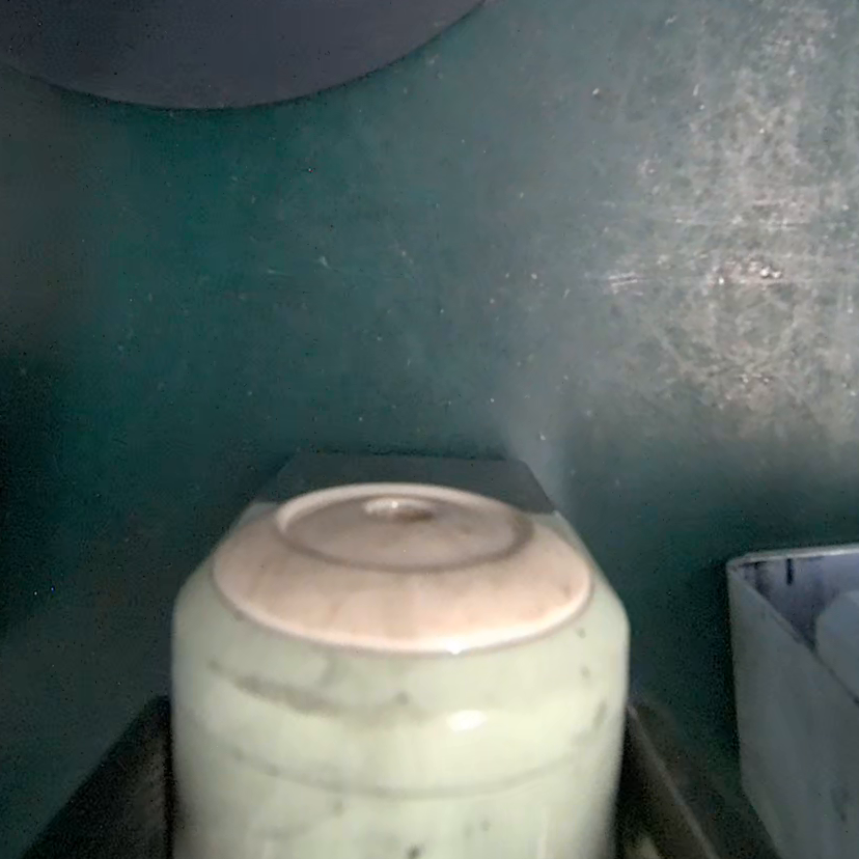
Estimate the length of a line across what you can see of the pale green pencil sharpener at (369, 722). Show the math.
Physical size ≈ 4.8 cm
Edges: (172, 722), (624, 722)
Size in the image = 624 - 172 = 452 px
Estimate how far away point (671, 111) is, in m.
0.146
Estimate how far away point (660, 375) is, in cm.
14.9
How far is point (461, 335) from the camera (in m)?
0.150
